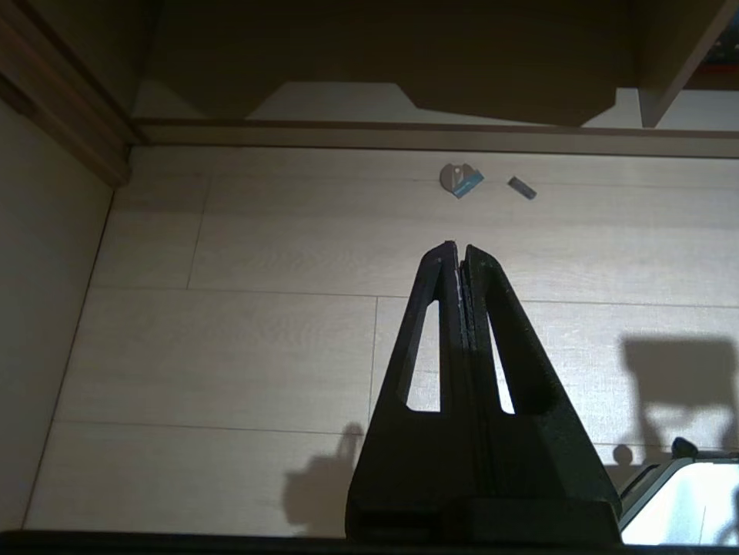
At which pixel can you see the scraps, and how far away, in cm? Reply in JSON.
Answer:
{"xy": [462, 178], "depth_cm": 76.7}

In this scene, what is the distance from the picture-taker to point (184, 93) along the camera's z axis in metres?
0.783

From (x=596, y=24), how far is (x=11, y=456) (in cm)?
101.2

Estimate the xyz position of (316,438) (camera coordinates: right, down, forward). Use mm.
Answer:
(-68, 212, 666)

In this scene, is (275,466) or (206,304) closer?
(275,466)

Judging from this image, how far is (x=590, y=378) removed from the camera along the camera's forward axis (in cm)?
65.1

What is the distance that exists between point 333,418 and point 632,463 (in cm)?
39.2

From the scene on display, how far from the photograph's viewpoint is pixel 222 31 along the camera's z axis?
811 millimetres

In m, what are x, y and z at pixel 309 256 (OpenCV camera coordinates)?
(-0.088, -0.031, 0.755)

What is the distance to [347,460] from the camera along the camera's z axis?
65.3cm

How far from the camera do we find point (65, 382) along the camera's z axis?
0.735 m

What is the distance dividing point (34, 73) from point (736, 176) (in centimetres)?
97.4

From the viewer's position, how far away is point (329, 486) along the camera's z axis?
64.3 cm

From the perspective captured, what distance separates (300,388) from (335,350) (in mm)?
68

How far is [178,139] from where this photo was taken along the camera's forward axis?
82.0 centimetres

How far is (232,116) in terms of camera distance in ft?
2.502

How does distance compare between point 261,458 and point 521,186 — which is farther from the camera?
point 521,186
